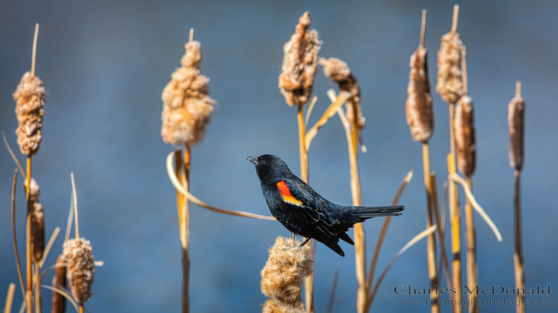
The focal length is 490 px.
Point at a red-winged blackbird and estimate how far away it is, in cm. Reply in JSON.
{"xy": [310, 205], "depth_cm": 57.2}
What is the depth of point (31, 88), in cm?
81.5
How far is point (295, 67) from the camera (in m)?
0.831
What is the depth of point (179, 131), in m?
0.837
